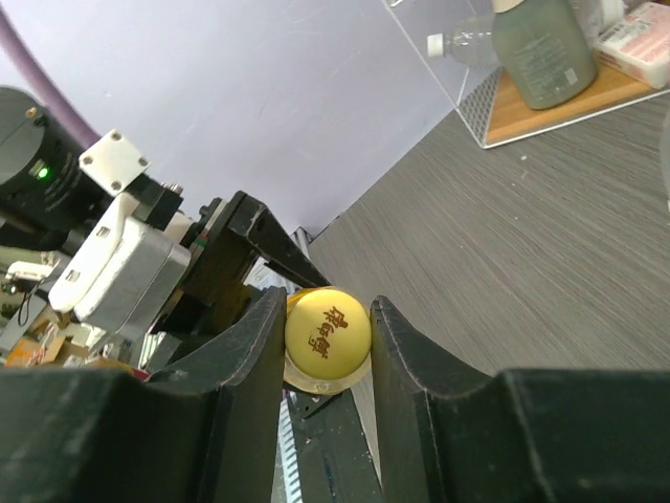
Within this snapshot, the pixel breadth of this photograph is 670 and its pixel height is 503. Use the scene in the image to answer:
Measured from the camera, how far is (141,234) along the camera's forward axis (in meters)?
0.152

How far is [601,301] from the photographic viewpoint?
364 mm

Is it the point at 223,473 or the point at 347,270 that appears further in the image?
the point at 347,270

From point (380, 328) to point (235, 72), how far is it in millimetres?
658

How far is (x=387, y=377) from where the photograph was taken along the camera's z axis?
0.096 metres

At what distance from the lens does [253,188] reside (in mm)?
781

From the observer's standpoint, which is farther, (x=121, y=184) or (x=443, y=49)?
(x=443, y=49)

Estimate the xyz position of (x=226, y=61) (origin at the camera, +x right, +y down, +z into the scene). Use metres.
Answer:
(-0.176, -0.303, 0.652)

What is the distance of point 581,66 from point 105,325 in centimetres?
55.3

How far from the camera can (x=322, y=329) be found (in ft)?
0.439

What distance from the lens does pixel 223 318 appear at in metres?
0.260

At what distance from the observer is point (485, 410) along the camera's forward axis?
0.141 feet

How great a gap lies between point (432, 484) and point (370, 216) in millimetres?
638

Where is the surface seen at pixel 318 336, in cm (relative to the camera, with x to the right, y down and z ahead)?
(-0.6, 2.8, 13.3)

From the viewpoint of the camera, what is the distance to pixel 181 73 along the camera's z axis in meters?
0.650

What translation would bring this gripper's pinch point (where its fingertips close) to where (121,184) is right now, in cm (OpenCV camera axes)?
(-8.0, -4.3, 0.8)

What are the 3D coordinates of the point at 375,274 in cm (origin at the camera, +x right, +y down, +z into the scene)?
(5.7, 3.4, 60.2)

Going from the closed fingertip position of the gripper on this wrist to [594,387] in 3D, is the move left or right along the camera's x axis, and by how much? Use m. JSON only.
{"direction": "right", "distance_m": 0.024}

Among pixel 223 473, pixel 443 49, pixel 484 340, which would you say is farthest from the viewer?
pixel 443 49

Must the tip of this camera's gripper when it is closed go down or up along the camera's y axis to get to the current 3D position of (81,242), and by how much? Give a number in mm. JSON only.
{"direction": "up", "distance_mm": 23}

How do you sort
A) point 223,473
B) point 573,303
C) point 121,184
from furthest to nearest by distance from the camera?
point 573,303
point 121,184
point 223,473

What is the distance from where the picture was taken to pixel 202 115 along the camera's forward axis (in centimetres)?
69.2

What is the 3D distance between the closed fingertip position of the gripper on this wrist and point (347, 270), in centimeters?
50.4

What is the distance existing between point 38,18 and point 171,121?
21.2 centimetres

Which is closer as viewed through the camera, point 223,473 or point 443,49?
point 223,473

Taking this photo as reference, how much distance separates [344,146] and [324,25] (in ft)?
0.671

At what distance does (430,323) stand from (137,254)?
38.8 centimetres
